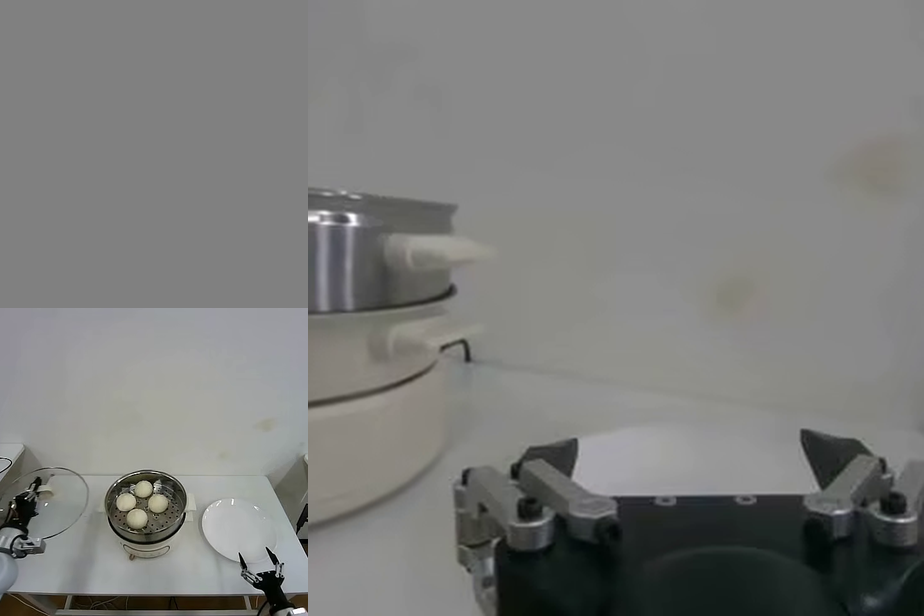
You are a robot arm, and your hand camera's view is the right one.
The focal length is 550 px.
What is the distance between the camera and pixel (x=400, y=45), in millimeters? Roughly is fine. Write numbers in words.
Answer:
Eight hundred three millimetres.
Is pixel (x=410, y=233) more remote from the camera than pixel (x=713, y=287)? Answer yes or no.
Answer:
No.
How far is pixel (x=400, y=45) located from pixel (x=642, y=457), in millimeters? Roughly is fine. Write numbers in words.
Answer:
Six hundred sixty-nine millimetres.
Figure out the depth difference between pixel (x=791, y=302) and the closer pixel (x=642, y=457)
Measure in millimeters. Roughly is fine. Write numbers in words.
Answer:
One hundred eighty-eight millimetres.
Say which is nearer to the lens: pixel (x=829, y=268) or pixel (x=340, y=273).
Answer:
Pixel (x=340, y=273).
